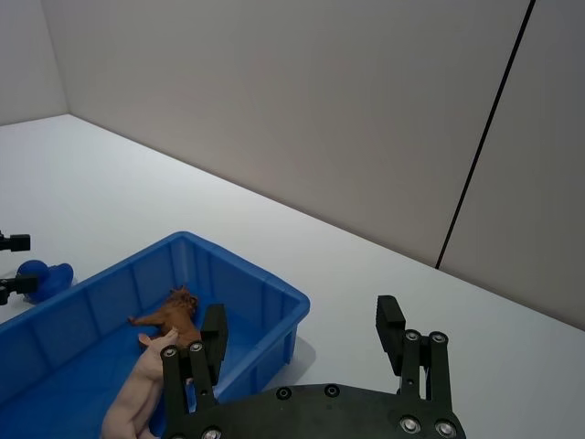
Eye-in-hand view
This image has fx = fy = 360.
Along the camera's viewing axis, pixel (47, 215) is twenty-two inches out.
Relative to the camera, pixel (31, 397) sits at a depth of twelve inches.
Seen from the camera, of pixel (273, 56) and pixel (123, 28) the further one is pixel (123, 28).
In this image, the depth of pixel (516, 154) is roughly fifteen inches.
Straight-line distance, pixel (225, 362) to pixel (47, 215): sixteen inches.
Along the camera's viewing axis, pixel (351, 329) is fifteen inches out.
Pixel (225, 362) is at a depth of fourteen inches.
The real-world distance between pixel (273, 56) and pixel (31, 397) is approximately nineteen inches.
